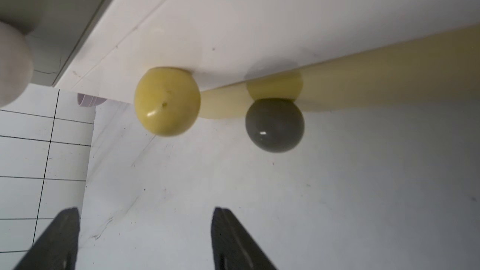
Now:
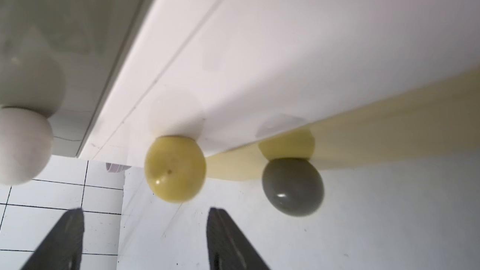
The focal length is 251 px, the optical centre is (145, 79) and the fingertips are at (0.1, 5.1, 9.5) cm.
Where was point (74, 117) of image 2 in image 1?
[56, 38]
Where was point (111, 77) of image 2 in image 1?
out of view
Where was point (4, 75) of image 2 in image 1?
out of view
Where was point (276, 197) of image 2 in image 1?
[257, 135]
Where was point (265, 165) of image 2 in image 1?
[250, 104]
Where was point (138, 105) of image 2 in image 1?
[138, 26]
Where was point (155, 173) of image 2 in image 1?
[147, 106]
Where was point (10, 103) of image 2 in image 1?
out of view
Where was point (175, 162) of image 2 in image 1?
[170, 95]
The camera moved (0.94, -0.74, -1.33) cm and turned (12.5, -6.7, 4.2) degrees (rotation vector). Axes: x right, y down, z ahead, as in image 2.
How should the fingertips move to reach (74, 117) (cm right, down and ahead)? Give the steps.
In image 1: (56, 38)
Lens distortion: small, but non-square pixels can throw off triangulation
Depth ≈ 10.8 cm
Right of the camera = (x − centre x) × depth ÷ focal length = (74 − 145) × 10.8 ÷ 251 = -3.1 cm
Down from the camera = (y − centre y) × depth ÷ focal length = (117 − 79) × 10.8 ÷ 251 = 1.6 cm
Offset = (right, down, depth) − fingertips = (-3.1, 1.6, 10.8) − (0.1, 5.1, 9.5) = (-3.2, -3.5, 1.3) cm
Would the fingertips close on that exact spot? no
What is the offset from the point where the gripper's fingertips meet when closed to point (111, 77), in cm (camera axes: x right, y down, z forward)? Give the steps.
In image 1: out of view, so can't triangulate
Depth ≈ 7.7 cm
Right of the camera = (x − centre x) × depth ÷ focal length = (111 − 145) × 7.7 ÷ 251 = -1.0 cm
Down from the camera = (y − centre y) × depth ÷ focal length = (77 − 79) × 7.7 ÷ 251 = -0.1 cm
Offset = (right, down, depth) − fingertips = (-1.0, -0.1, 7.7) − (0.1, 5.1, 9.5) = (-1.1, -5.2, -1.8) cm
Would the fingertips close on that exact spot? no
